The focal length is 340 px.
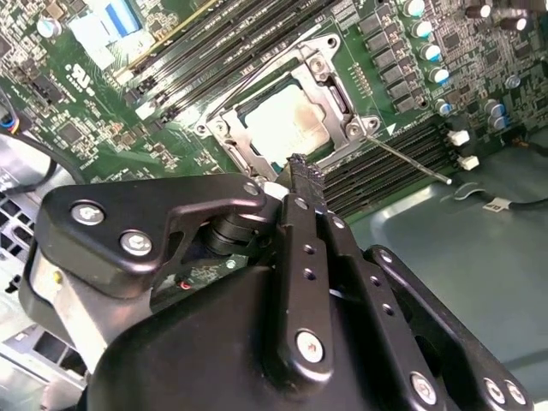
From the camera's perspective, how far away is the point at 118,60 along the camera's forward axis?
7.71 inches

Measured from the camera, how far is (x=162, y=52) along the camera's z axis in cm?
19.0

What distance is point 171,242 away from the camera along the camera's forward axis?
0.094 meters

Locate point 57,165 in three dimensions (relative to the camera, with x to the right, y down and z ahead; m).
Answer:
(-0.157, -0.028, 0.246)

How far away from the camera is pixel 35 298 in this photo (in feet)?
0.254

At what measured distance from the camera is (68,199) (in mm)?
72

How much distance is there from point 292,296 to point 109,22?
0.186 meters

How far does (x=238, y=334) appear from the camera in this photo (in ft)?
0.219

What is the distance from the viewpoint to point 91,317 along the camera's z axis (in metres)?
0.065

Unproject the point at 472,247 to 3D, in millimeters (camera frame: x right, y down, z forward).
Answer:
(112, 25, 188)

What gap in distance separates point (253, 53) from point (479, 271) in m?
0.170

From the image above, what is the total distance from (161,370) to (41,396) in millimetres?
256

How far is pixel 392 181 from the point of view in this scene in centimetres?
23.5

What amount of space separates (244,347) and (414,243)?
176mm

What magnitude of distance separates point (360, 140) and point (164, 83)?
4.92 inches

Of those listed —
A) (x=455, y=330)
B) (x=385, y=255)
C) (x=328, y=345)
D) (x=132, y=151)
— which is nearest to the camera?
(x=328, y=345)

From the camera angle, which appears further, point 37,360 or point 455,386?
point 37,360

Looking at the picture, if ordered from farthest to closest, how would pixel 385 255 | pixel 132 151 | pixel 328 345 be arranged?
pixel 132 151
pixel 385 255
pixel 328 345

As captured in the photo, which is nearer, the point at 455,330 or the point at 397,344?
the point at 397,344

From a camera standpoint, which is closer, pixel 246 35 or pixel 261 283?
pixel 261 283

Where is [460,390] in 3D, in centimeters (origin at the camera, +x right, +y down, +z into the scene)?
(4.4, 4.4, 7.9)

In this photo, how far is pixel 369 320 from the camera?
78mm

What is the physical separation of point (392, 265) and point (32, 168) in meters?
0.257
